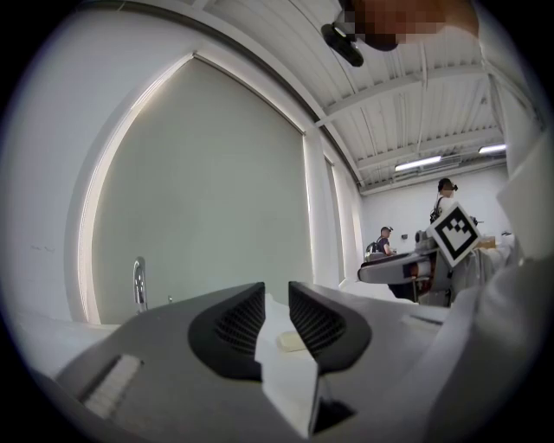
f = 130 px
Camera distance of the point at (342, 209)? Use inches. About 81.3 inches
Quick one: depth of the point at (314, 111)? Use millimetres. About 1374 millimetres
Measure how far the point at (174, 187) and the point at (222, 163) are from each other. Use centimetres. About 31.1 centimetres
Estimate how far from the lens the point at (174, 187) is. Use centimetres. About 47.8 centimetres
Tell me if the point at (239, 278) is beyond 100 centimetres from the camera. No
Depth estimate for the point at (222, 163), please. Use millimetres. About 687 millimetres
